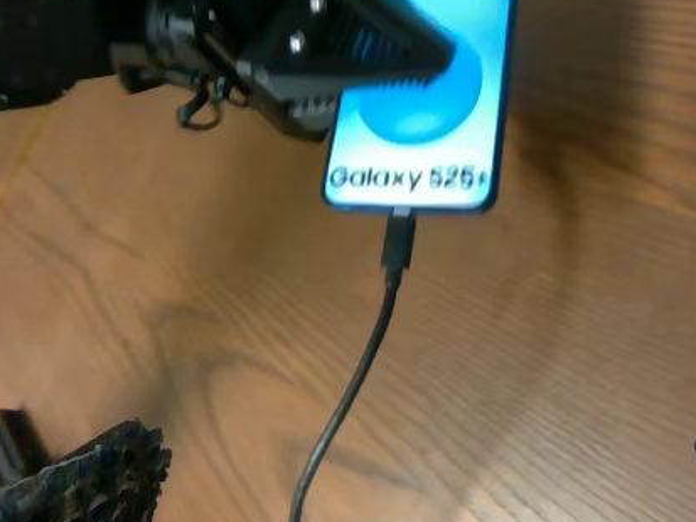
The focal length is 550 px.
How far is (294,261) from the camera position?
398 millimetres

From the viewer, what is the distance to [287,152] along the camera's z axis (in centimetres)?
44.3

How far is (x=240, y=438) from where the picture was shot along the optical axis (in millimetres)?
381

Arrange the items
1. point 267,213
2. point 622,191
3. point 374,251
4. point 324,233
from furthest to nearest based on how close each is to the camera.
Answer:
1. point 267,213
2. point 324,233
3. point 374,251
4. point 622,191

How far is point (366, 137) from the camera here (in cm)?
23.5

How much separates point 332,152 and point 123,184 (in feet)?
1.41

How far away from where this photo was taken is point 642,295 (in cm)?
24.0

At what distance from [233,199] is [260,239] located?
0.196ft

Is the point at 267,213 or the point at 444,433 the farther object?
the point at 267,213

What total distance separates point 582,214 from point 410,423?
0.475ft

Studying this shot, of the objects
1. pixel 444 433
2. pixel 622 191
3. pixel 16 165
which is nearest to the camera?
pixel 622 191

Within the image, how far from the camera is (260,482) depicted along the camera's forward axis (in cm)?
35.7

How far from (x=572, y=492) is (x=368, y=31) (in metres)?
0.22

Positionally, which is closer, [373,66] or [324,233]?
[373,66]

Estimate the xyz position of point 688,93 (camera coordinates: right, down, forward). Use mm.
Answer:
(169, -84, 252)

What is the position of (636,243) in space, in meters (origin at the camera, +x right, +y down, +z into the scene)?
(0.138, -0.008, 0.248)

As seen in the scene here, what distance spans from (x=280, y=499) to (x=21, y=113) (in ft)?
2.35

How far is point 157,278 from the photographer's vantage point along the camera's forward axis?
0.51 m

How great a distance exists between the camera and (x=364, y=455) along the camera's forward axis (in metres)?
0.31

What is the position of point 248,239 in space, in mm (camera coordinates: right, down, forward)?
(-77, -17, 441)

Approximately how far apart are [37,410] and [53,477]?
580 mm

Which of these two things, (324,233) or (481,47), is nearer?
(481,47)

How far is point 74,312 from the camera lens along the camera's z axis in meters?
0.59
